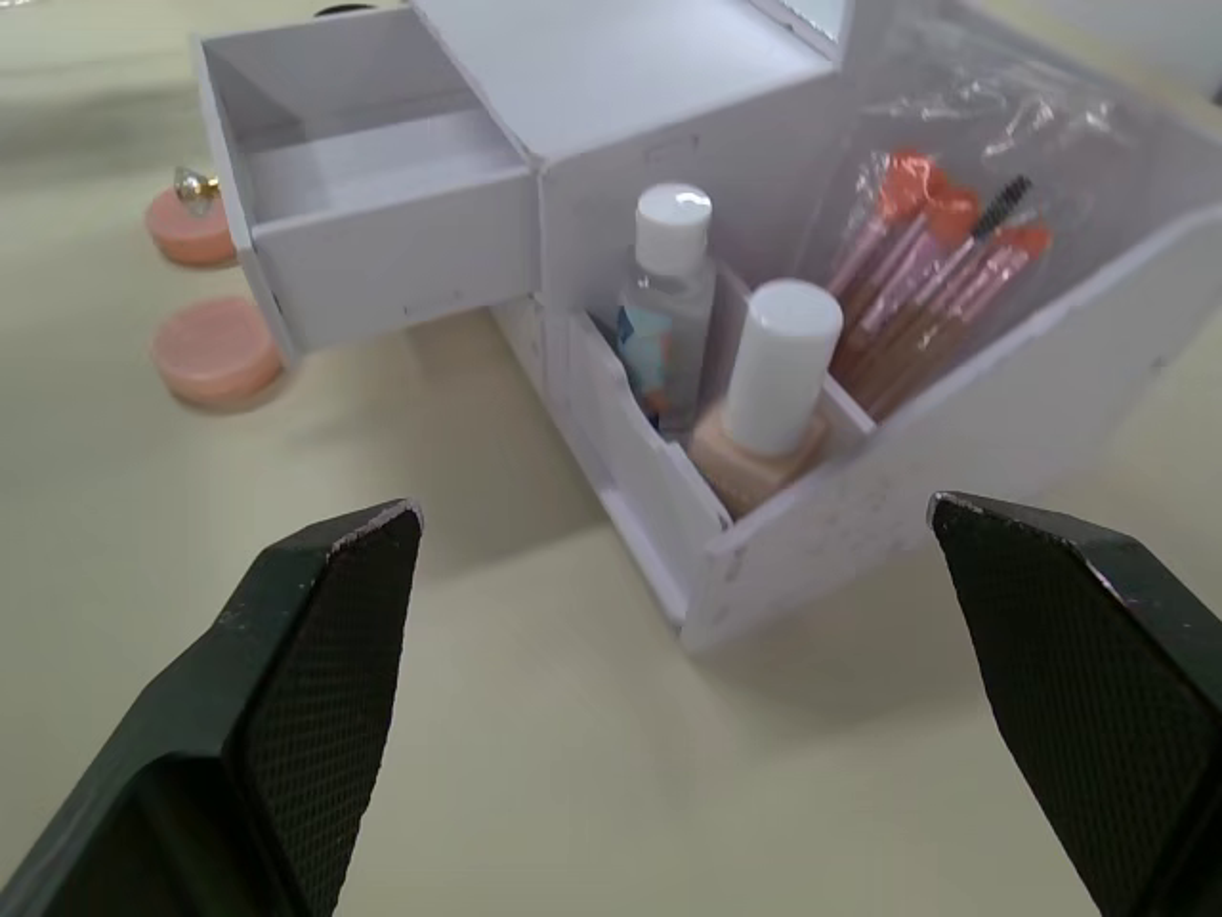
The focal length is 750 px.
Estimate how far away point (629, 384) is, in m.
0.265
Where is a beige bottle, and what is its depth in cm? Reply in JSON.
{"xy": [760, 438], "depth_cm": 20.9}
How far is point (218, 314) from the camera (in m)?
0.345
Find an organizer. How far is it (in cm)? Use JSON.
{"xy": [430, 157], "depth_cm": 30.6}
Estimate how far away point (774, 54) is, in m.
0.275
